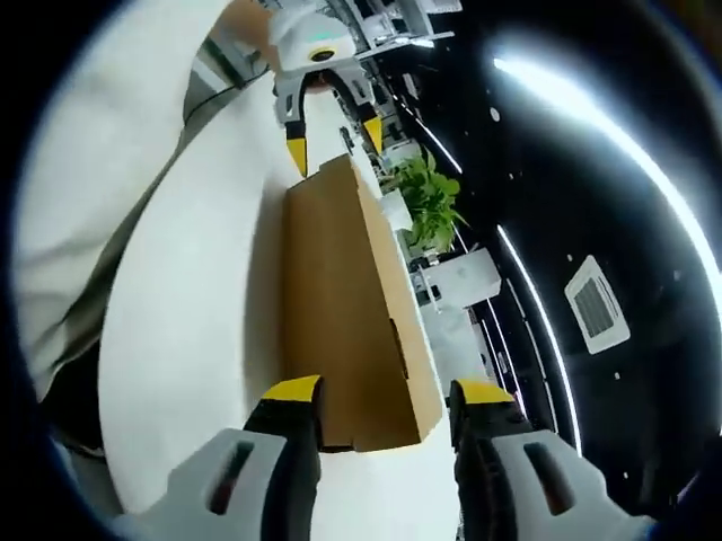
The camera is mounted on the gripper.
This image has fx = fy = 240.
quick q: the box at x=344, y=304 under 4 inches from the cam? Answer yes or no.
no
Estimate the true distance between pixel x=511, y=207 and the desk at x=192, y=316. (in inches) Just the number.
160.9
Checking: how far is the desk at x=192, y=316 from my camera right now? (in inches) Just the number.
4.2
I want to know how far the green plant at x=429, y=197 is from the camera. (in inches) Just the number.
30.3
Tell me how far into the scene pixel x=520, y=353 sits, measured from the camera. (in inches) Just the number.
179.6
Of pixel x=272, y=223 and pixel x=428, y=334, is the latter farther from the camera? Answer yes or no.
yes
